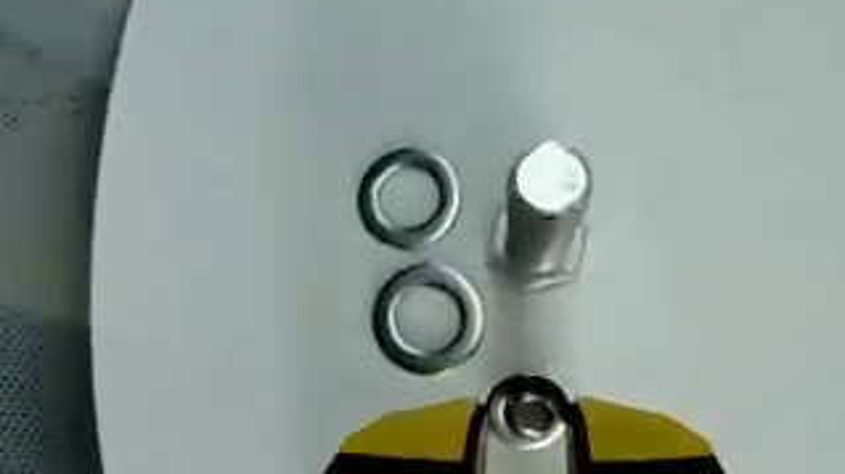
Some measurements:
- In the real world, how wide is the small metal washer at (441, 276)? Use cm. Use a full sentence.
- In reality, the small metal washer at (441, 276) is 3.6 cm wide.
